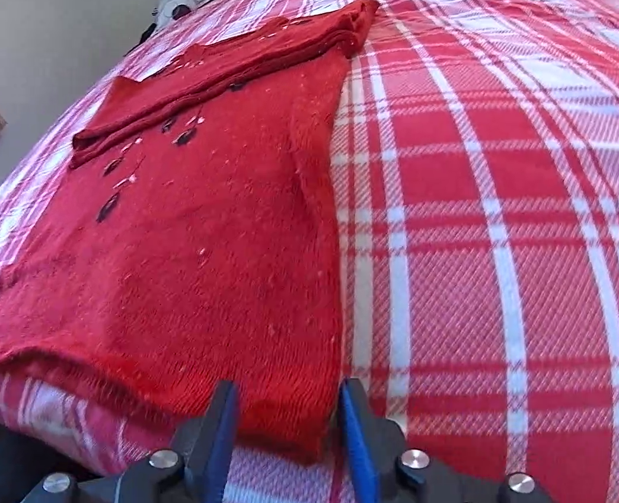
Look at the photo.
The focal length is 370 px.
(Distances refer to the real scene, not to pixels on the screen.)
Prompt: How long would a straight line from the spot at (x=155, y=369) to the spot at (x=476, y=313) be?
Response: Approximately 13.4 cm.

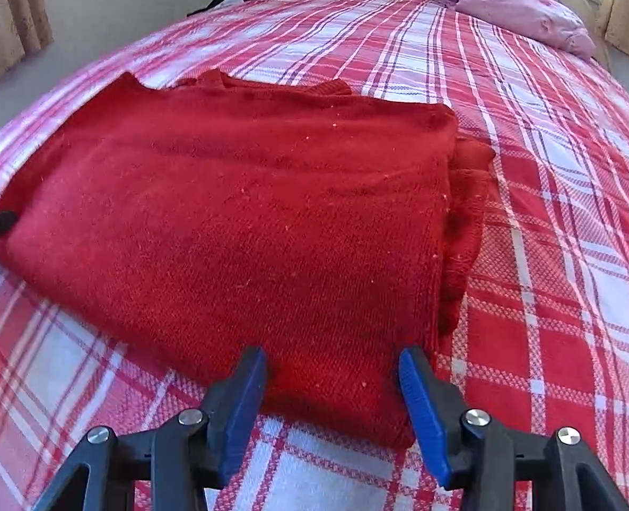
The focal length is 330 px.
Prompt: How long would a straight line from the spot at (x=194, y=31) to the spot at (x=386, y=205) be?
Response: Approximately 80.2 cm.

